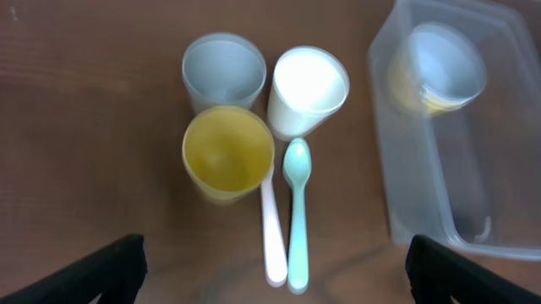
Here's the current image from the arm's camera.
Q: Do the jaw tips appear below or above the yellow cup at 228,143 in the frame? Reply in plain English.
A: The jaw tips appear below the yellow cup at 228,143 in the frame.
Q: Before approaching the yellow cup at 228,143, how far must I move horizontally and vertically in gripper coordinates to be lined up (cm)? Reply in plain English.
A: Aligning the claw with the yellow cup at 228,143 in the gripper's frame takes 4.5 cm to the left and 4.5 cm down.
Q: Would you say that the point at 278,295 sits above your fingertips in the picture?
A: No.
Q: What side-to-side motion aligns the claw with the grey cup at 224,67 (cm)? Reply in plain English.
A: The side-to-side move that centers the gripper on the grey cup at 224,67 is 5.1 cm to the left.
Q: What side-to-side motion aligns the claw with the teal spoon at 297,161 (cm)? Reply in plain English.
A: The side-to-side move that centers the gripper on the teal spoon at 297,161 is 3.1 cm to the right.
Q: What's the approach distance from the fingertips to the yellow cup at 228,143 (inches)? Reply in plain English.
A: The yellow cup at 228,143 lies ahead of the gripper tips, along the gripper axis, by 7.5 in.
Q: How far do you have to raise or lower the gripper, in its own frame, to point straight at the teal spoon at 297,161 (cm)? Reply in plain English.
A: In gripper coordinates, the vertical correction needed to align with the teal spoon at 297,161 is 8.0 cm down.
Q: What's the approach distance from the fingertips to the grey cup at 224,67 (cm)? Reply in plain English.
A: The along-axis distance from the fingertips to the grey cup at 224,67 works out to 23.6 cm.
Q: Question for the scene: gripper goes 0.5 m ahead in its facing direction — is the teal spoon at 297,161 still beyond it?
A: no
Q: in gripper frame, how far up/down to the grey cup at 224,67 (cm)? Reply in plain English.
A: The up/down move of the end effector in its own frame that lines it up with the grey cup at 224,67 is 2.5 cm up.
